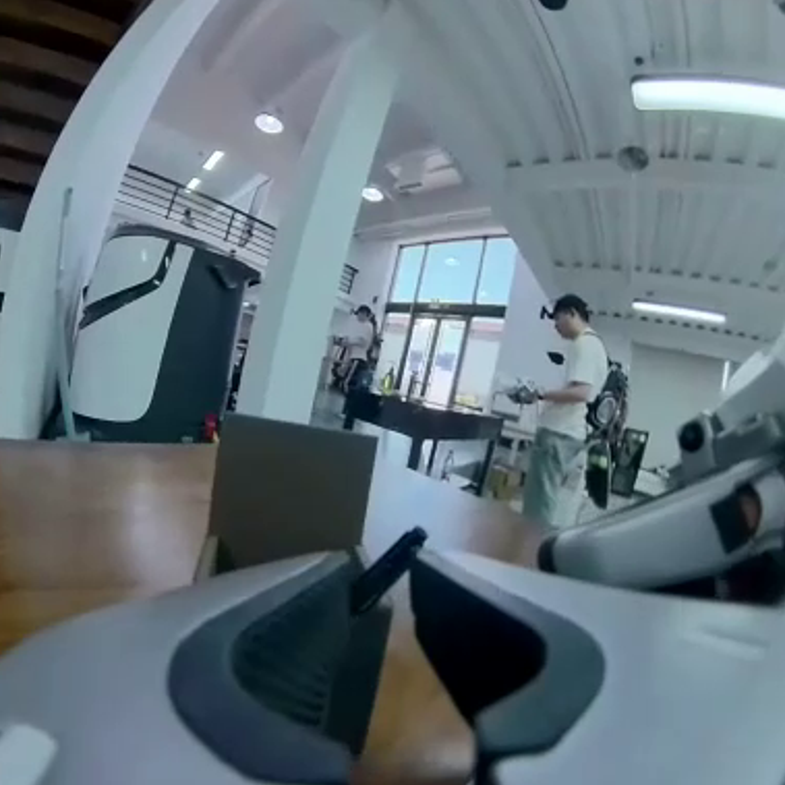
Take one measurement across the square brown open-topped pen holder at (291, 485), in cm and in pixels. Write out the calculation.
Physical span ≈ 8.2 cm
Opposite edges: (211, 496), (365, 520)
Span in the image = √((365 − 211)² + (520 − 496)²) = 156 px
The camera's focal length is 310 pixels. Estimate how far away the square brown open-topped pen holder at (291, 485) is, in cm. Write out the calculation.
Distance = focal length × physical span / span in the image = 310 × 8.2 / 156 = 16.3 cm
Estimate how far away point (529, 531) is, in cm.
46.2
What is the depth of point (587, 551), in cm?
8.1
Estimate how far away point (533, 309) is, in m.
5.18
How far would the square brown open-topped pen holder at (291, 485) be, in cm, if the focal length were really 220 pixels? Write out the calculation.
Distance = focal length × physical span / span in the image = 220 × 8.2 / 156 = 11.6 cm
